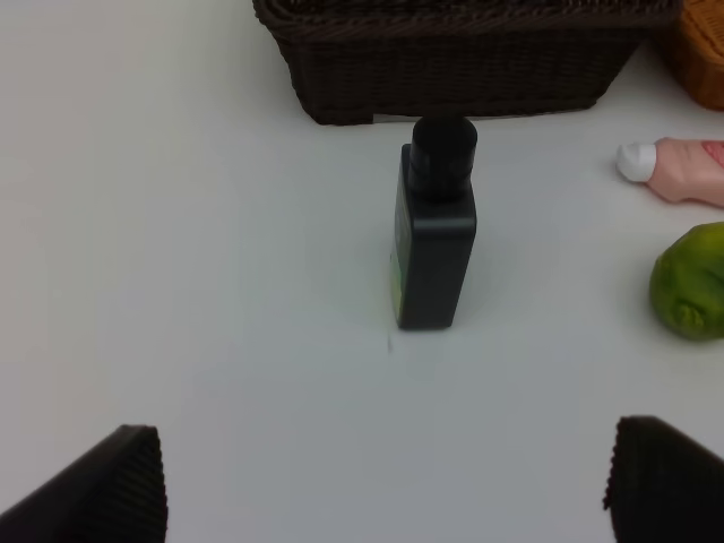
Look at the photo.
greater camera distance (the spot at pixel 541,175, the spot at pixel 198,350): the spot at pixel 541,175
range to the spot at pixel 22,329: 0.407 metres
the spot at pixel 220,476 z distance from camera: 0.362 metres
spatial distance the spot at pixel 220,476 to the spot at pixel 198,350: 0.078 metres
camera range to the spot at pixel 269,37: 0.574 metres
